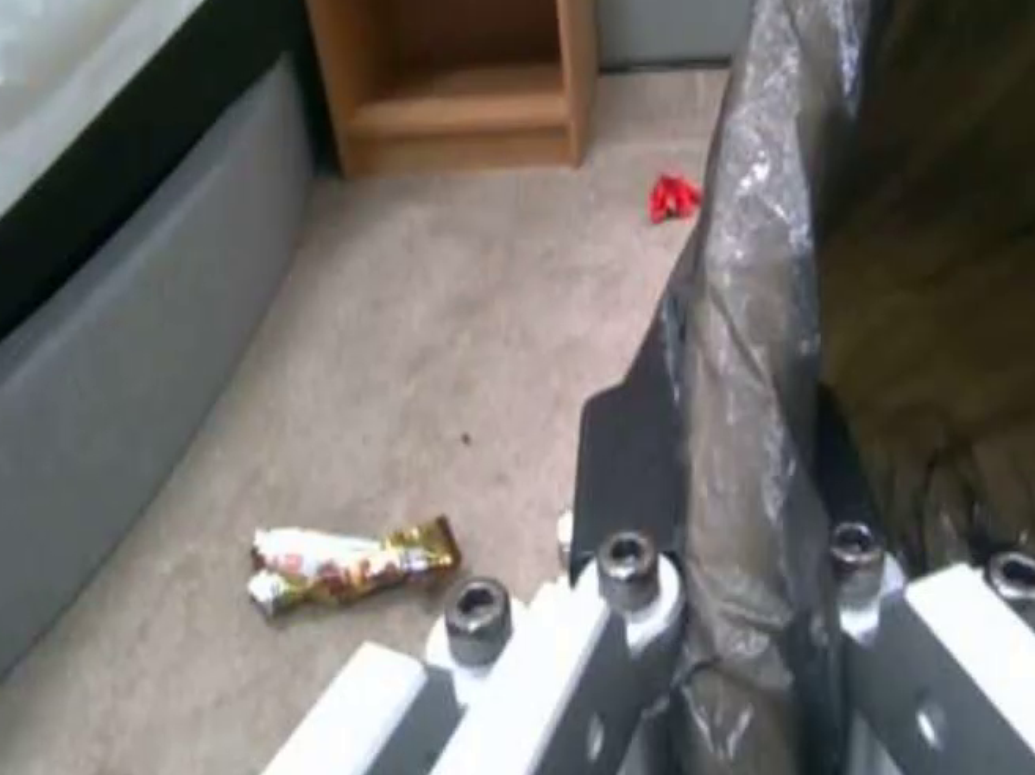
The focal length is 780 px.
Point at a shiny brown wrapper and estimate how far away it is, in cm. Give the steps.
Pixel: (348, 561)
Opposite edges: (252, 574), (459, 551)
Apparent span = sqrt((459 - 252)**2 + (574 - 551)**2) = 208 px
Physical span ~ 18.3 cm
Distance = focal length * physical span / apparent span = 780 * 18.3 / 208 = 68.6 cm
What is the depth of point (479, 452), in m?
0.844
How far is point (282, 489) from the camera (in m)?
0.817
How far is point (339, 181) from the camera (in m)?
1.304
